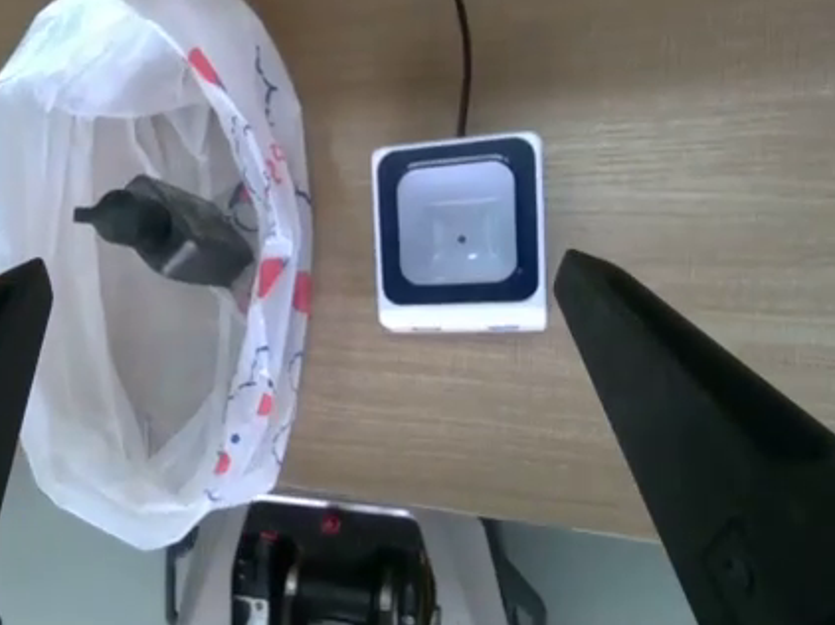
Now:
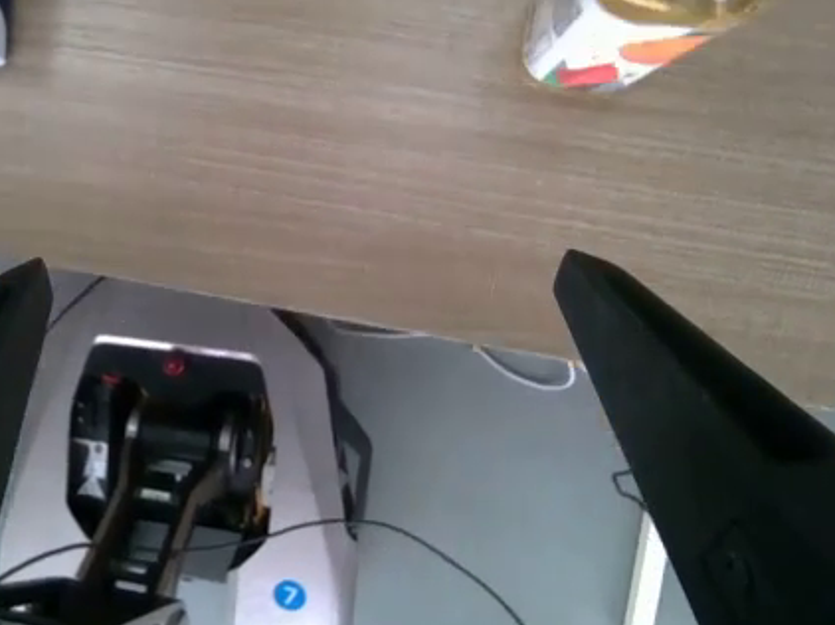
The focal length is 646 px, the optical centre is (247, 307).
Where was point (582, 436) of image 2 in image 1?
out of view
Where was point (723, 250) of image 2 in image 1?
out of view
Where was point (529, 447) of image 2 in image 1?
out of view
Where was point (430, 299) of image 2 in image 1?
out of view
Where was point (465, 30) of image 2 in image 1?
out of view
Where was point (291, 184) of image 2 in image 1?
out of view
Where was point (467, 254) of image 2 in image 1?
out of view
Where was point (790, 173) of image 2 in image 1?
out of view
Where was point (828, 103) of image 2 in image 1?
out of view
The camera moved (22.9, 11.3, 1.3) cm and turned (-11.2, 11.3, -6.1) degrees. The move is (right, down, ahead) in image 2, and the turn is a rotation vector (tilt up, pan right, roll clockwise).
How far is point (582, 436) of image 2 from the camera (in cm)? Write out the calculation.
In image 1: out of view, so can't triangulate
Estimated depth ≈ 109.6 cm
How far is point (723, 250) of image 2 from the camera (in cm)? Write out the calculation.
In image 1: out of view, so can't triangulate
Estimated depth ≈ 33.1 cm
